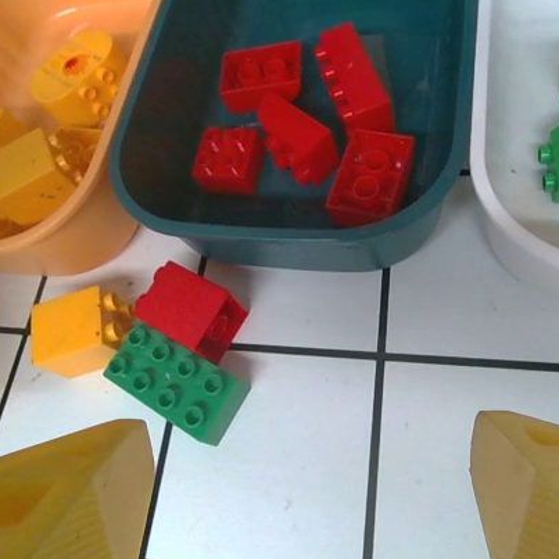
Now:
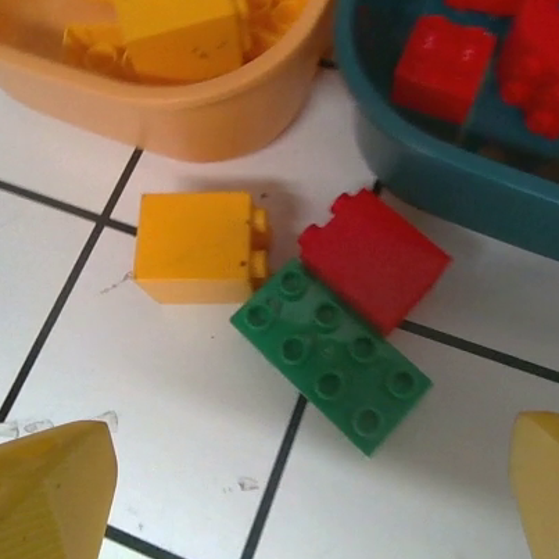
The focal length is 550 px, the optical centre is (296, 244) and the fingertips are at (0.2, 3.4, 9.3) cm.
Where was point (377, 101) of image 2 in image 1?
[138, 208]
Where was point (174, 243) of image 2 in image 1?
[53, 332]
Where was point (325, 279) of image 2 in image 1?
[154, 329]
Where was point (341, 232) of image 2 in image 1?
[158, 294]
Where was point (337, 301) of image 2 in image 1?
[164, 341]
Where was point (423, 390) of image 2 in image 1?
[230, 385]
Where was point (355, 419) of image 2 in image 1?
[185, 417]
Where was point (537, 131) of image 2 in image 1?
[302, 181]
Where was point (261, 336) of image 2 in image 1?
[121, 379]
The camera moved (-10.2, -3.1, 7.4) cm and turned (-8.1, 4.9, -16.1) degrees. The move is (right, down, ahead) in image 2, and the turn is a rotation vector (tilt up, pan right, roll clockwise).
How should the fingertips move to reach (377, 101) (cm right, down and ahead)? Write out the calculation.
Same point in image 1: (138, 208)
Lens distortion: small
Without the rotation = (138, 208) rotated by (8.1, -4.9, 16.1) degrees = (110, 75)
Shift in x = 110 - 377 = -267 px
Pixels from centre = 110 - 296 = -186 px
Depth = (focal length × move right - pixels from centre × move ahead) / shift = (550 × (-10.2) - (-186) × 7.4) / (-267) = (-5610 - (-1376.4)) / (-267) = -4233.6 / (-267) = 15.9 cm
Right of the camera = (x - centre x) × depth / focal length = (377 - 296) × 15.9 / 550 = 2.3 cm
Down from the camera = (y - centre y) × depth / focal length = (101 - 244) × 15.9 / 550 = -4.1 cm
Offset = (right, down, depth) - fingertips = (2.3, -4.1, 15.9) - (0.2, 3.4, 9.3) = (2.1, -7.5, 6.6) cm
Would the fingertips close on that exact spot? no
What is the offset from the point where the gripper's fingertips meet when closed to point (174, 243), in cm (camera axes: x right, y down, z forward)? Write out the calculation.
Same point in image 1: (53, 332)
Lens distortion: small
Without the rotation = (53, 332) rotated by (8.1, -4.9, 16.1) degrees = (-9, 176)
Shift in x = -9 - 174 = -183 px
Pixels from centre = -9 - 296 = -305 px
Depth = (focal length × move right - pixels from centre × move ahead) / shift = (550 × (-10.2) - (-305) × 7.4) / (-183) = (-5610 - (-2257)) / (-183) = -3353 / (-183) = 18.3 cm
Right of the camera = (x - centre x) × depth / focal length = (174 - 296) × 18.3 / 550 = -4.1 cm
Down from the camera = (y - centre y) × depth / focal length = (243 - 244) × 18.3 / 550 = 0.0 cm
Offset = (right, down, depth) - fingertips = (-4.1, 0.0, 18.3) - (0.2, 3.4, 9.3) = (-4.3, -3.4, 9.0) cm
Would the fingertips close on that exact spot? no
